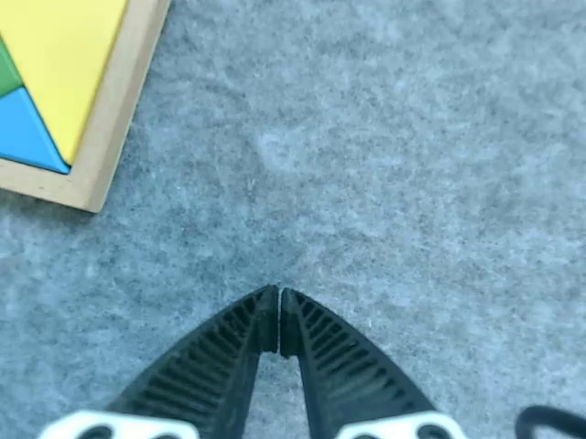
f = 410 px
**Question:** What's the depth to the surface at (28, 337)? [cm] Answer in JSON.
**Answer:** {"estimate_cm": 13.4}

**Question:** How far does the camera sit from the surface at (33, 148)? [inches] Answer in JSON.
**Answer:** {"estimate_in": 5.2}

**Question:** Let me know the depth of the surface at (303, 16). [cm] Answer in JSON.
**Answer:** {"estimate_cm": 14.8}

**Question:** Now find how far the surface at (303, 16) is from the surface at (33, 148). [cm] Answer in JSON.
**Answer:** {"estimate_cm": 10.1}

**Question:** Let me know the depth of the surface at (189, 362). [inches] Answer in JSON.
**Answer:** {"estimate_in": 3.6}

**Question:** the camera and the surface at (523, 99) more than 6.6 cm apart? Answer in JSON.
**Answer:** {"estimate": true}

